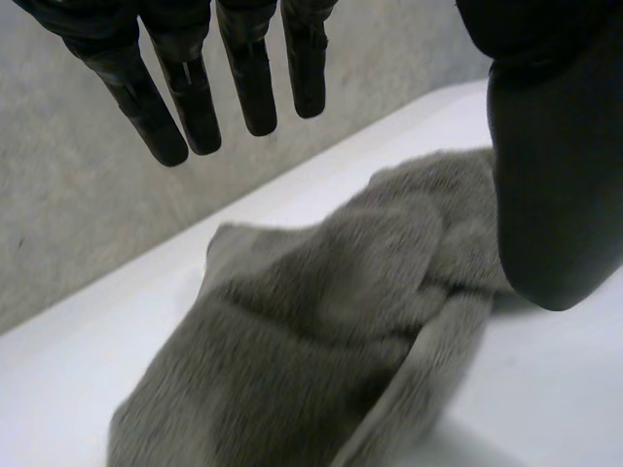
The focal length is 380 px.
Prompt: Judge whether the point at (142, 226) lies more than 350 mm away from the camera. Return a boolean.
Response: True

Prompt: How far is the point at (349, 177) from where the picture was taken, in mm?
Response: About 520 mm

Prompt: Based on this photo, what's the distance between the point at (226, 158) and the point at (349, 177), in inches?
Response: About 10.0 in

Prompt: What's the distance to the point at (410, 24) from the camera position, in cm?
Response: About 82.7 cm

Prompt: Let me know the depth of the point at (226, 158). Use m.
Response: About 0.666 m

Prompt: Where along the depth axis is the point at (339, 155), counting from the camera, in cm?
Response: About 65.1 cm

